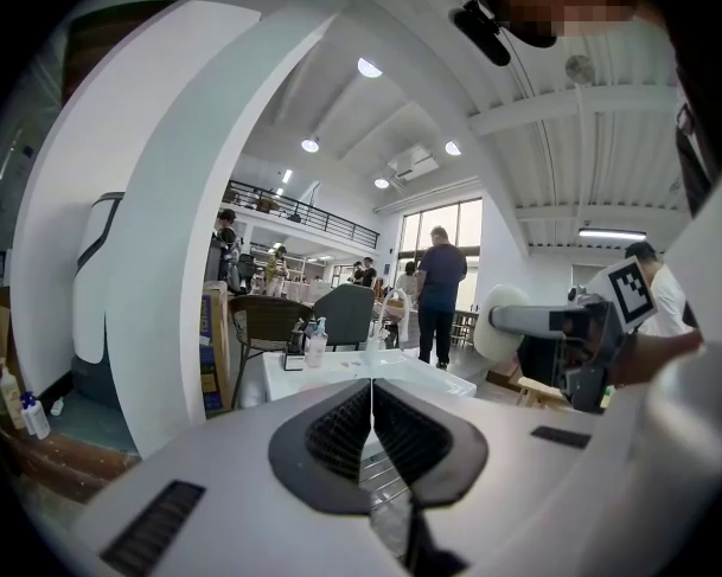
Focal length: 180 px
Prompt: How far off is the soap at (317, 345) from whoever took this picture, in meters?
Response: 0.622 m

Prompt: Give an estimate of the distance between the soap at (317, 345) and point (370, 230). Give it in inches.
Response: 273.8 in

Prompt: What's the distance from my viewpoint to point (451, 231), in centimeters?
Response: 526.4 cm

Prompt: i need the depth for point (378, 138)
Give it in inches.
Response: 168.8 in

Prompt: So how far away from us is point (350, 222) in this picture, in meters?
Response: 6.576 m

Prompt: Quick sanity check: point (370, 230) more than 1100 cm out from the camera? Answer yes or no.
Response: No

